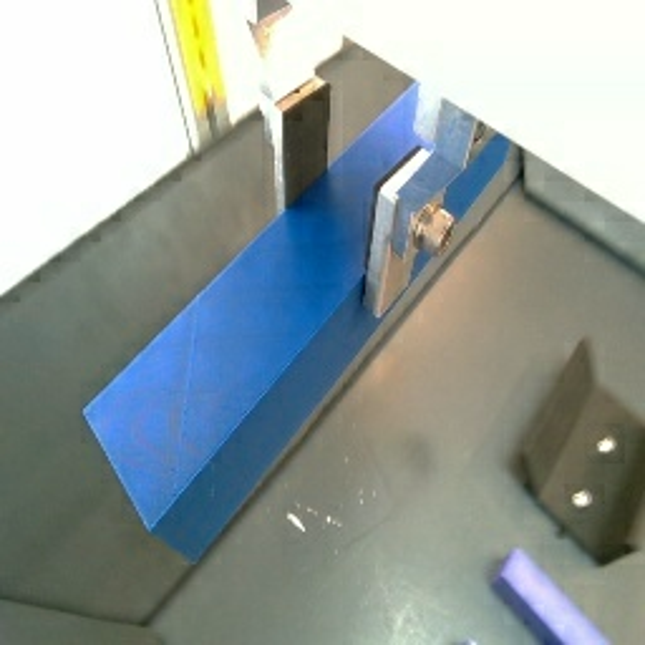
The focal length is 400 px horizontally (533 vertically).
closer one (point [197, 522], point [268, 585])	point [197, 522]
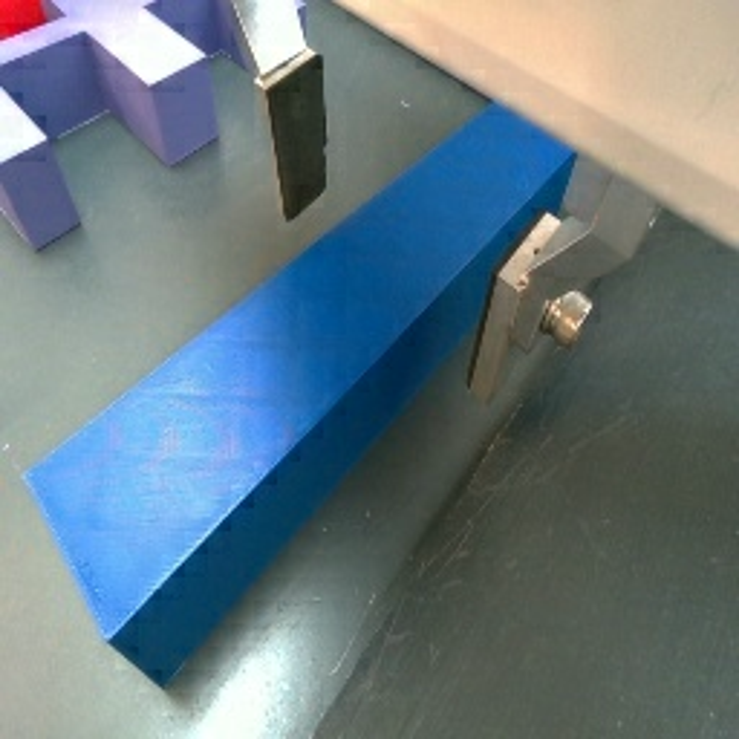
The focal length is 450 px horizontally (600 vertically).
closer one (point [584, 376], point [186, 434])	point [186, 434]
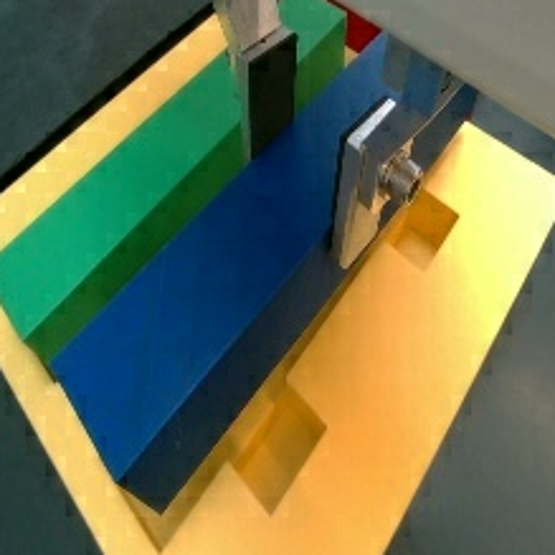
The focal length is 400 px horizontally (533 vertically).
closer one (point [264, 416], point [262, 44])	point [262, 44]
